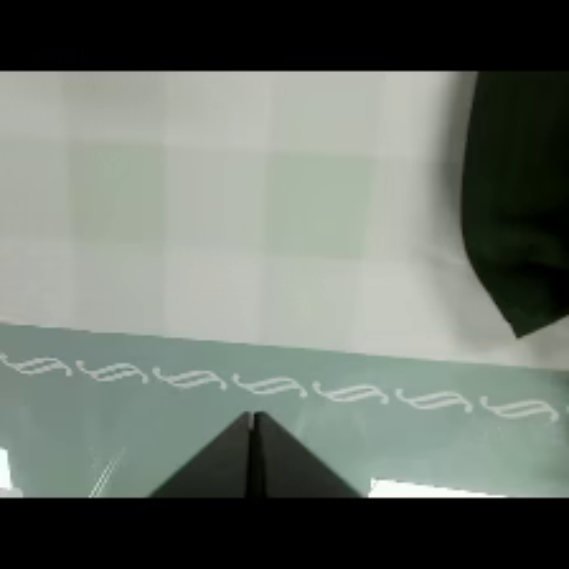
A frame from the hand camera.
[request] What's the distance from my viewpoint to the spot at (x=207, y=450) in cm? Tell me briefly.
[reply] Maybe 15.8 cm.
[request] Estimate the camera's range to the spot at (x=499, y=382). (in cm) Tell me briefly.
[reply] Its depth is about 25.7 cm.
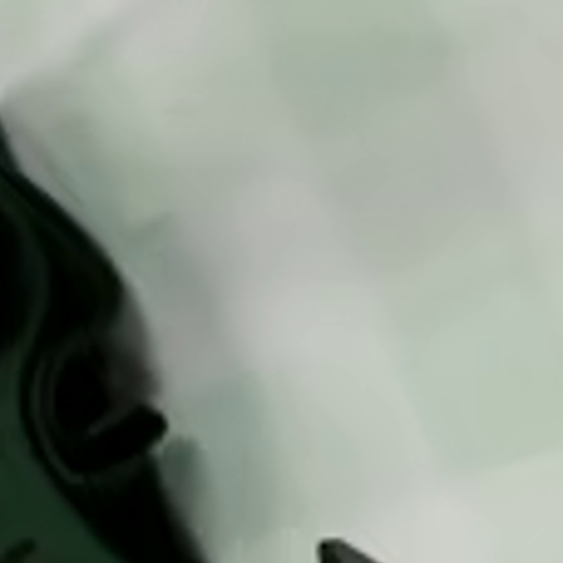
[request] What's the distance from my viewpoint to the spot at (x=111, y=259) in cm? Tell me briefly.
[reply] Maybe 29.6 cm.
[request] Estimate the camera's range to the spot at (x=41, y=7). (in cm) Tell me briefly.
[reply] Its depth is about 29.4 cm.
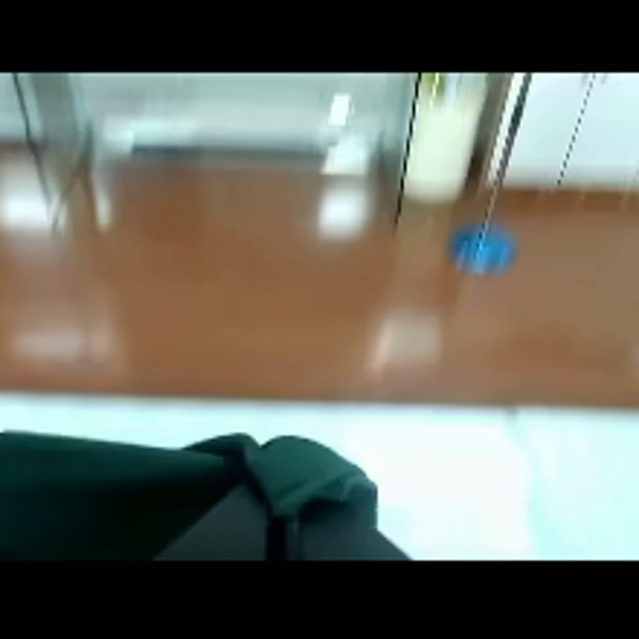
[request] What's the distance from my viewpoint to the spot at (x=567, y=387) in cm? Tell me briefly.
[reply] Maybe 97.0 cm.
[request] Estimate the camera's range to the spot at (x=33, y=228). (in cm) Tell me briefly.
[reply] Its depth is about 115.5 cm.
